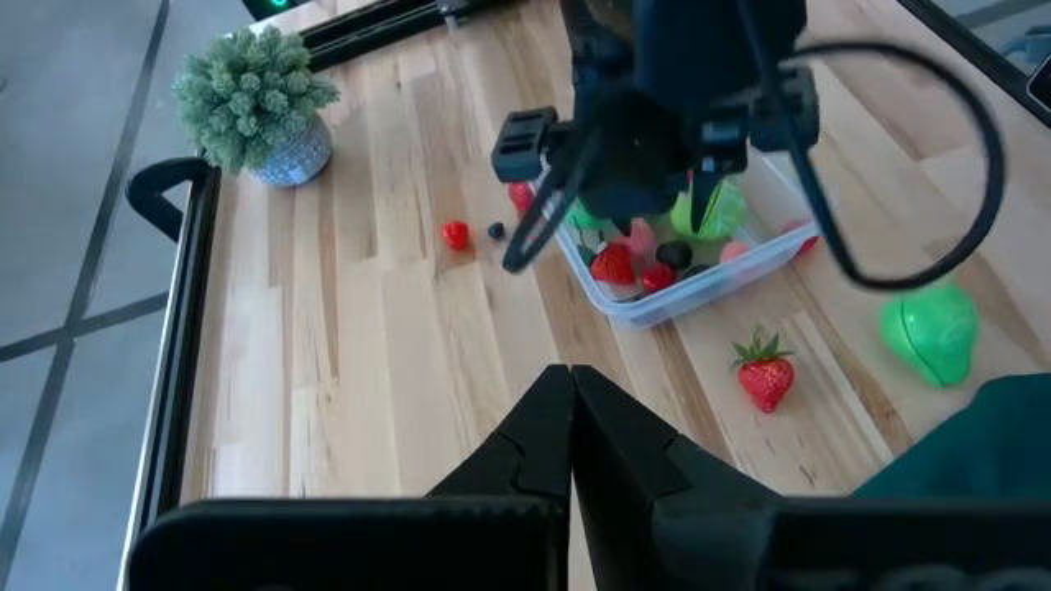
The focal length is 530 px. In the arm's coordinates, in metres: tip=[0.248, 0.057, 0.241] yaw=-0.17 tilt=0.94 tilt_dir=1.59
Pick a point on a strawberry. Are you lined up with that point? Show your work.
Strawberry: pixel (764, 376)
Where the gripper would land if lowered vertically: (655, 553)
Error right in the picture ≈ 0.079 m
Error up in the picture ≈ 0.096 m
Picture right, in the arm's axes = (cos(yaw), sin(yaw)) = (cos(-0.17), sin(-0.17)) = (0.986, -0.169)
Picture up, in the arm's axes = (-sin(yaw), cos(yaw)) = (0.169, 0.986)
Move = error right · picture right + error up · picture up = 0.079 · (0.986, -0.169) + 0.096 · (0.169, 0.986) = (0.094, 0.081) m
Goal = tip + move = (0.248, 0.057) + (0.094, 0.081) = (0.342, 0.138) m
Length of the move = √(0.094² + 0.081²) = 0.124 m
Lined up (within 0.02 m)? 0.124 ≥ 0.02, so no
